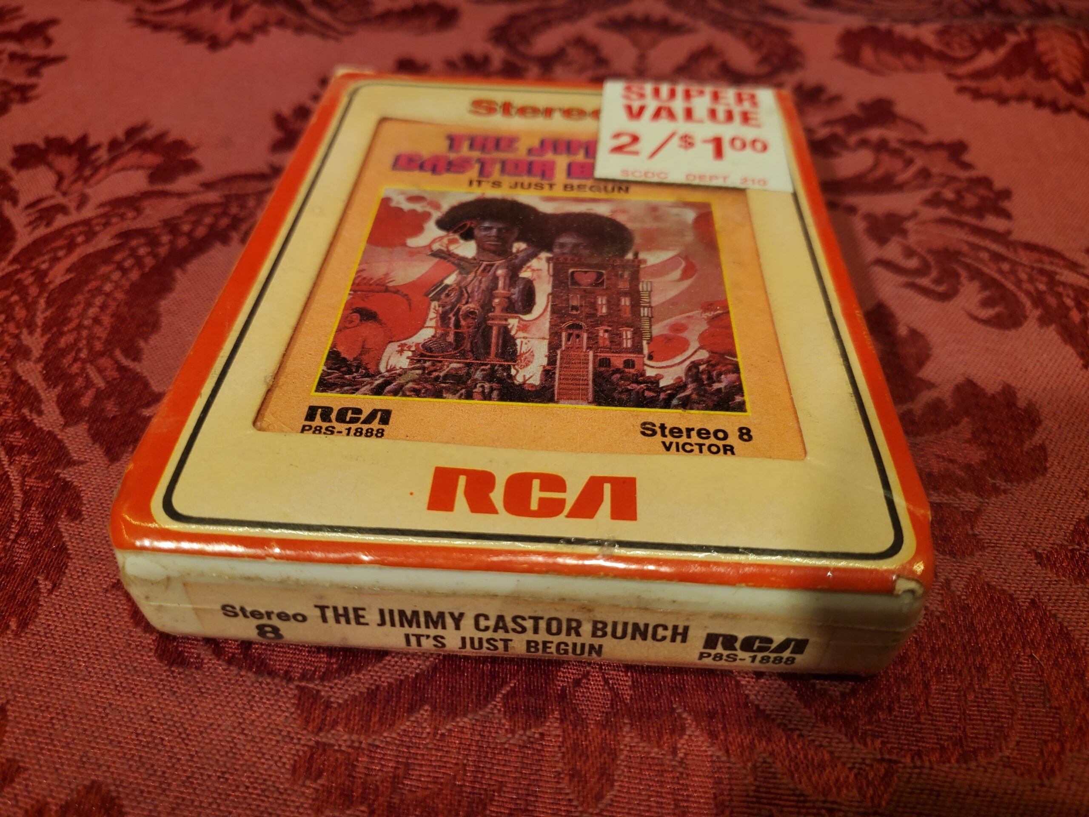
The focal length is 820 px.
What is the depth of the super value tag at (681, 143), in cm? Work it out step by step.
Endpoints: (599, 126), (784, 140)
True size ≈ 3.9 cm
Size in pixels = √((784 − 599)² + (140 − 126)²) = 186 px
Distance = focal length × true size / size in pixels = 820 × 3.9 / 186 = 17.2 cm
